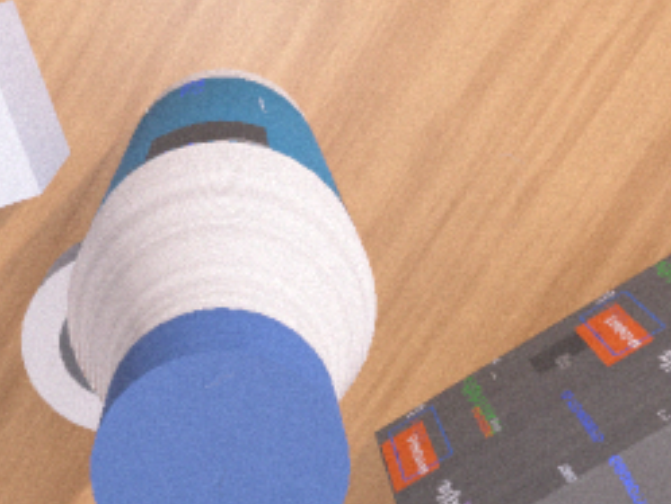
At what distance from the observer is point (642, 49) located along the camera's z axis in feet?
0.87

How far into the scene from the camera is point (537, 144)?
27.0 cm

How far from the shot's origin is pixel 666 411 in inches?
9.08

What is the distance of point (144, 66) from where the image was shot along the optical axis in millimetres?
251

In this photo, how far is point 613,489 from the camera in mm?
229

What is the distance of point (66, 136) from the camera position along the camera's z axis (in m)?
0.26

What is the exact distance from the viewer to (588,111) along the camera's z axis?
26.9cm

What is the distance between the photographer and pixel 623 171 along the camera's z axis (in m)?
0.28
